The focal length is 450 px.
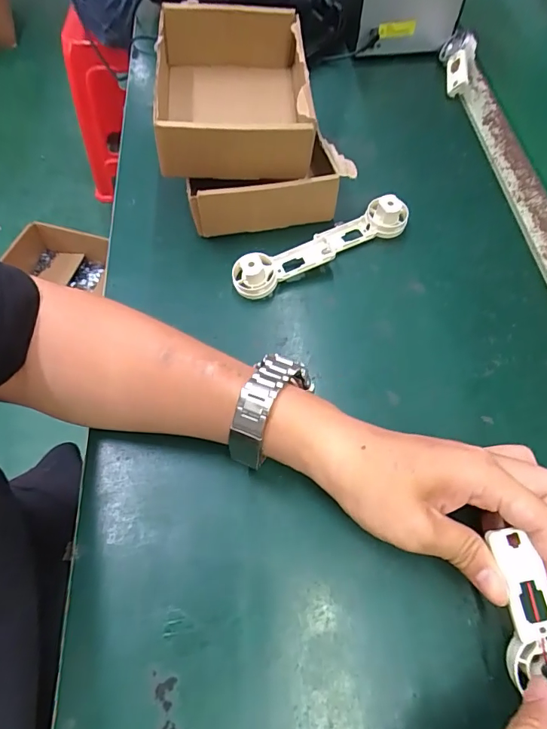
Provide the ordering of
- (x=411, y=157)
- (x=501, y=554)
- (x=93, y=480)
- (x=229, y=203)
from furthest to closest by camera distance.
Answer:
(x=411, y=157) → (x=229, y=203) → (x=93, y=480) → (x=501, y=554)

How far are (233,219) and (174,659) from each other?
34.4cm

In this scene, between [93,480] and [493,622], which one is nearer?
[493,622]

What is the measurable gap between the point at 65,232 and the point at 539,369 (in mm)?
1193

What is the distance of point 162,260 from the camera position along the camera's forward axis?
41.9 centimetres

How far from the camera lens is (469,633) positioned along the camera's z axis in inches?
10.94

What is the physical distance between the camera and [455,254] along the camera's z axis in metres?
0.420

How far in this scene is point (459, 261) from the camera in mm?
416

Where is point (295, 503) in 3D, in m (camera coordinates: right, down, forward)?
(0.016, 0.098, 0.315)

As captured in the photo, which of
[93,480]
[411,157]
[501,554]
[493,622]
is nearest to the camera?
[501,554]

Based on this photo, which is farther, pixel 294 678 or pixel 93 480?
pixel 93 480

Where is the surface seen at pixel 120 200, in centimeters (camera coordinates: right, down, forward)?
(-15.4, -16.5, 44.9)

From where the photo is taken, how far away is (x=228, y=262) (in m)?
0.402

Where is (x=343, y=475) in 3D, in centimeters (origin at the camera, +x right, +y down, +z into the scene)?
(4.0, 6.3, 25.5)

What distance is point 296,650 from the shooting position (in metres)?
0.274

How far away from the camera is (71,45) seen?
1074mm

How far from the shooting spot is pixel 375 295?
398mm

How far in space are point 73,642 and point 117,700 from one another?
4.4 centimetres

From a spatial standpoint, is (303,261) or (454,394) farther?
(303,261)

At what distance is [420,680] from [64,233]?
1254mm

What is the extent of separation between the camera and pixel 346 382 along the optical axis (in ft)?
1.177

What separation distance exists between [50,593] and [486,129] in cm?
63.0

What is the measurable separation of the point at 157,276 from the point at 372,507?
0.932ft
